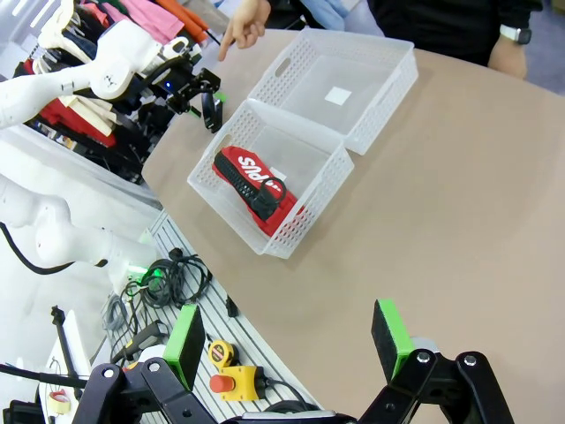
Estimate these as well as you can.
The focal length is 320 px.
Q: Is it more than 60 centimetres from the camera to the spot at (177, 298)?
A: yes
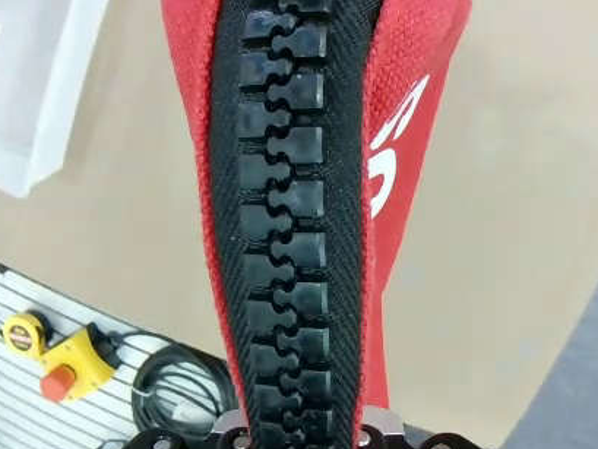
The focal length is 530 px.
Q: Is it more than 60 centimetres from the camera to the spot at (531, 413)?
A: yes
